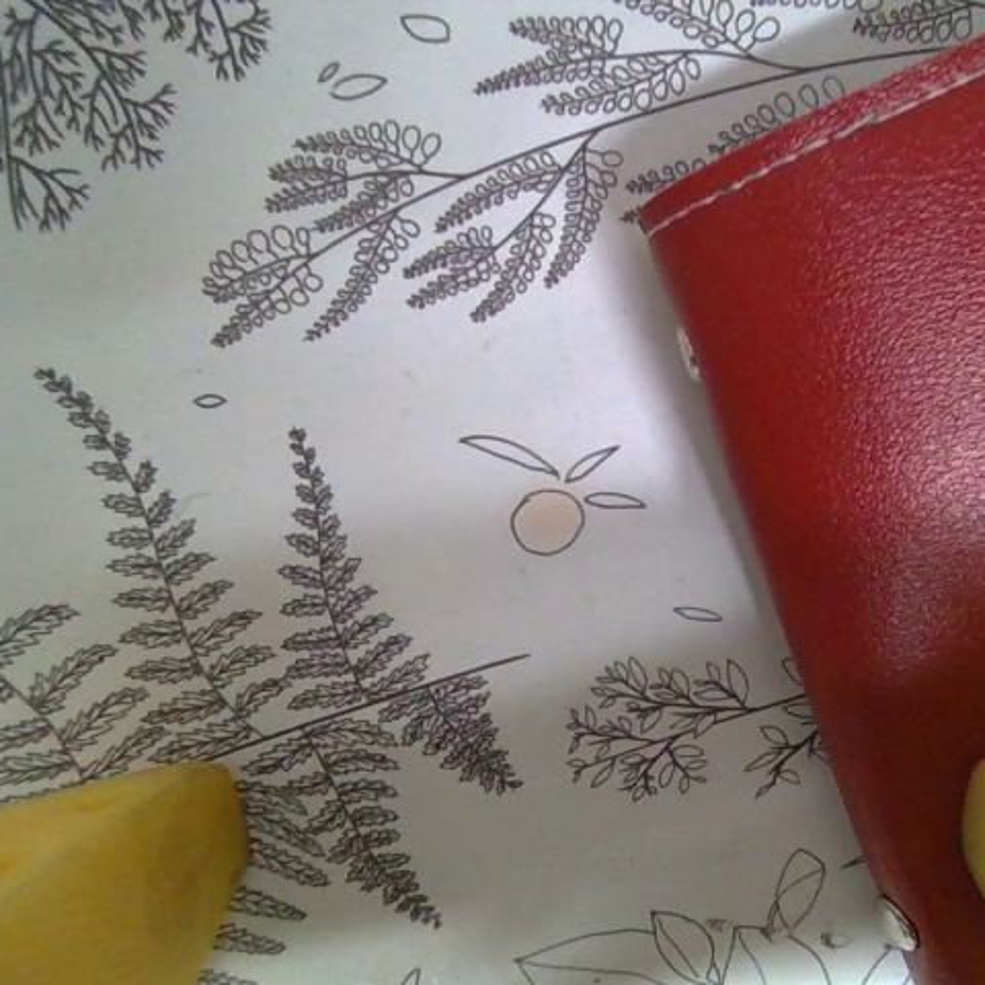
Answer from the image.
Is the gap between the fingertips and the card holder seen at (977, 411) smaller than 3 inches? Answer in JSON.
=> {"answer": true}
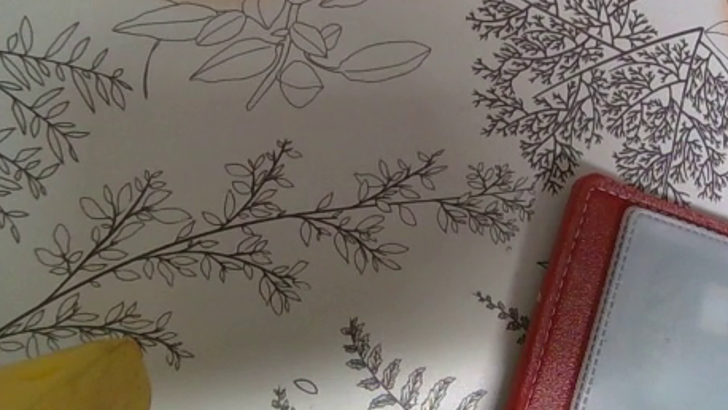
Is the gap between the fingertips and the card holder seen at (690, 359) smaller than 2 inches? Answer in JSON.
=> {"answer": false}
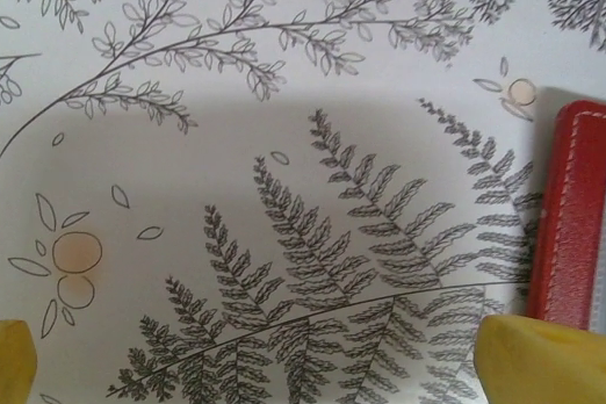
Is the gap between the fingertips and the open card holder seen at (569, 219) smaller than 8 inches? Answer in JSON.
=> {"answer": true}
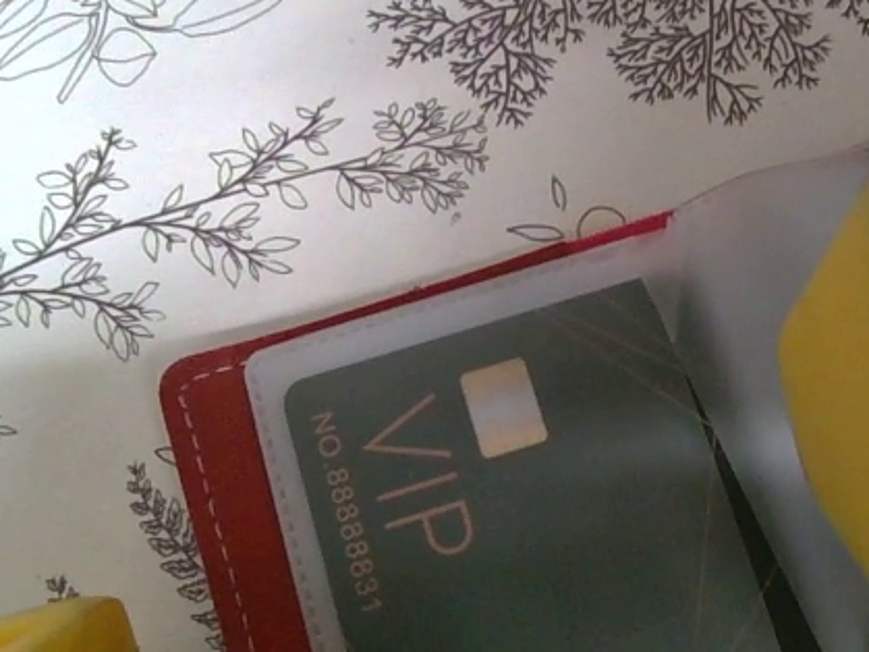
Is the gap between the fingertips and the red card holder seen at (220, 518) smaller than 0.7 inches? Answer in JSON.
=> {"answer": false}
